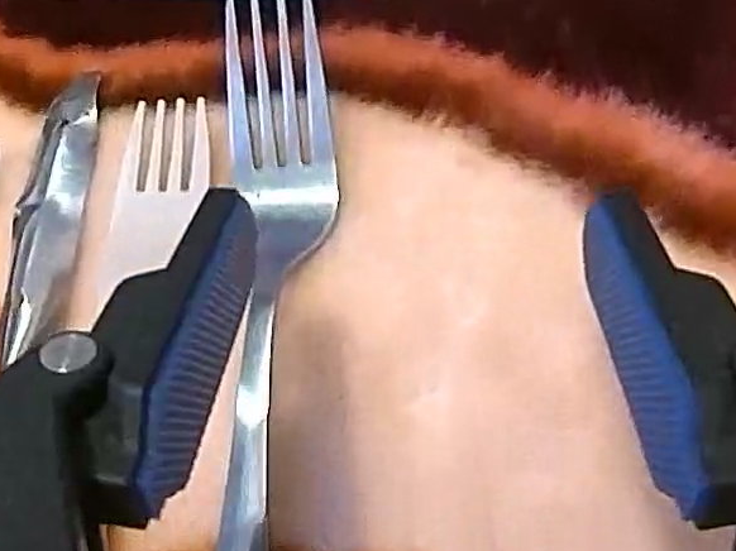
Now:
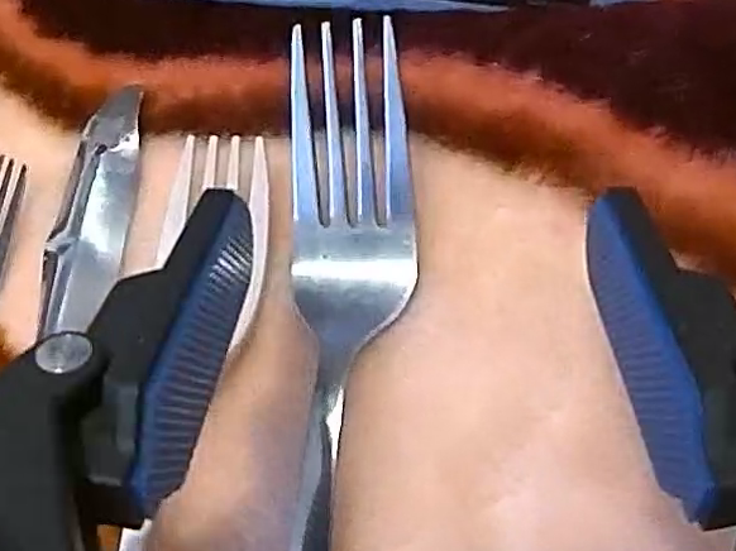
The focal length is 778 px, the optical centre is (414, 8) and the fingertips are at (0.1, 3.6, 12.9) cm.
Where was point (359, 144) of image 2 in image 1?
[285, 102]
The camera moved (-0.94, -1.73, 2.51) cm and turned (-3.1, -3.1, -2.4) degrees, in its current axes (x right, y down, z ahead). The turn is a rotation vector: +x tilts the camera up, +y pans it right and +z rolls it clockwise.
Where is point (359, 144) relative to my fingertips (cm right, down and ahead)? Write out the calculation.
Match in image 1: (285, 102)
Lens distortion: small
Corrected for the turn = (285, 102) rotated by (3.1, 3.1, 2.4) degrees = (326, 54)
Parallax in y = 54 − 144 = -90 px
Pixels from centre = 54 − 8 = 46 px
Depth = (focal length × move down − pixels from centre × move ahead) / parallax = (778 × (-1.73) − 46 × 2.51) / (-90) = (-1345.94 − 115.46) / (-90) = -1461.4 / (-90) = 16.2 cm
Right of the camera = (x − centre x) × depth / focal length = (359 − 414) × 16.2 / 778 = -1.1 cm
Down from the camera = (y − centre y) × depth / focal length = (144 − 8) × 16.2 / 778 = 2.8 cm
Offset = (right, down, depth) − fingertips = (-1.1, 2.8, 16.2) − (0.1, 3.6, 12.9) = (-1.2, -0.8, 3.3) cm
If I closed now, would that point be between the fingertips? no
